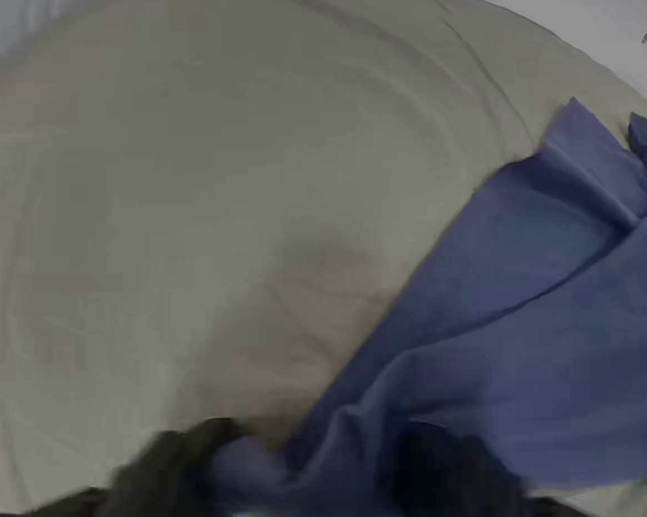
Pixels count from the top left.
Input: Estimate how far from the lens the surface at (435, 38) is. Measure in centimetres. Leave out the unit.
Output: 29
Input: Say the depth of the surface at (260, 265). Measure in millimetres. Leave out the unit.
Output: 132
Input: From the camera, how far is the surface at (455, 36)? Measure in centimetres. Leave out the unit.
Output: 31
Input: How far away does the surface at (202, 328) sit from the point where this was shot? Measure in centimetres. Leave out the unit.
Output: 12
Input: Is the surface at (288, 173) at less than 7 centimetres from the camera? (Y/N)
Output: N
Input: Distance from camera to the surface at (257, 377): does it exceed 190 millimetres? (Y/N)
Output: N
